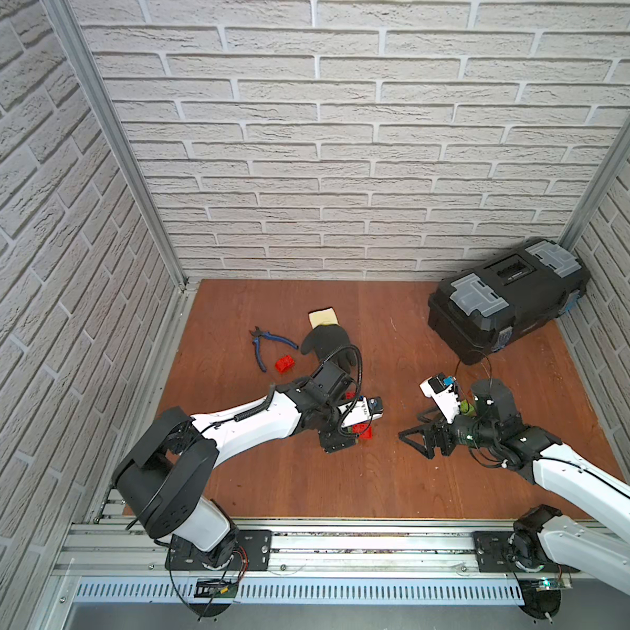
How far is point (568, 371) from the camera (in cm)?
103.1
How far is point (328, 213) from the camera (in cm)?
108.3
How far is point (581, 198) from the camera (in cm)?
104.0
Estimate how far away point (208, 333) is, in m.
1.099
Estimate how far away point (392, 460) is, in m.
0.874
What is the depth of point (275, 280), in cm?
124.5
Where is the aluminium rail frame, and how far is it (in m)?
(315, 565), 0.745 m
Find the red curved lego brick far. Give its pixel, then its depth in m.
(286, 363), 1.018 m
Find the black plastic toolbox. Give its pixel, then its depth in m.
(479, 310), 0.927 m
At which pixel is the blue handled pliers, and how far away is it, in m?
(258, 335), 1.075 m
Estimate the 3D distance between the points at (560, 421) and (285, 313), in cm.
79.0
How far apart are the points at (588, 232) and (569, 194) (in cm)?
12.1
